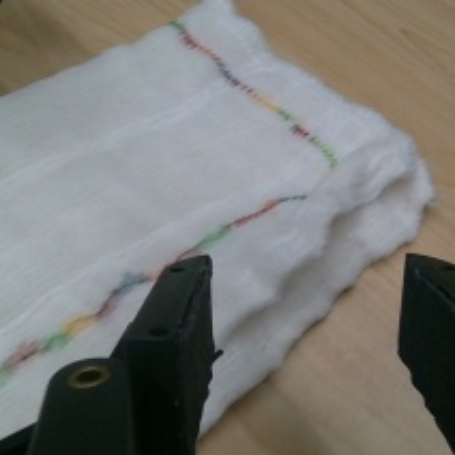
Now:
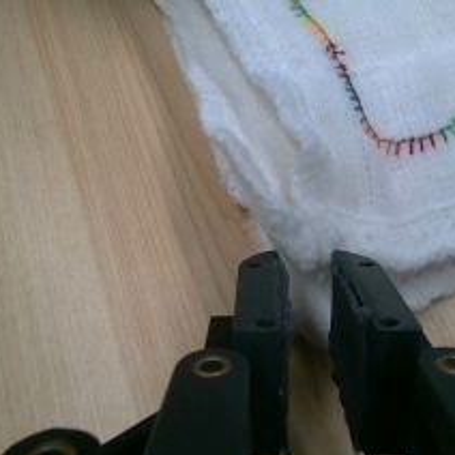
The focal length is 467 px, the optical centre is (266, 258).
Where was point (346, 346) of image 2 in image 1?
on the gripper
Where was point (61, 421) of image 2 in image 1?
out of view
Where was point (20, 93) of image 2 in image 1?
out of view
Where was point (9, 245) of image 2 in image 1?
out of view
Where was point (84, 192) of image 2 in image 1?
out of view
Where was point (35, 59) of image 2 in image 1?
out of view
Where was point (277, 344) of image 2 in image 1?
on the gripper
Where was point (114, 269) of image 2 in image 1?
out of view
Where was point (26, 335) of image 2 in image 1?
out of view
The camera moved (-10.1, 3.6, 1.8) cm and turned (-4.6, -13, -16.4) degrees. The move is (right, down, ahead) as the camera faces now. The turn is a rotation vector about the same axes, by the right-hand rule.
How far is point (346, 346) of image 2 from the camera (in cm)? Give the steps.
In image 1: it moves with the camera, so can't triangulate
Depth by eye ≈ 8.2 cm
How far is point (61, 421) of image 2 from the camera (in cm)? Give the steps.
In image 1: out of view, so can't triangulate
Depth by eye ≈ 10.5 cm
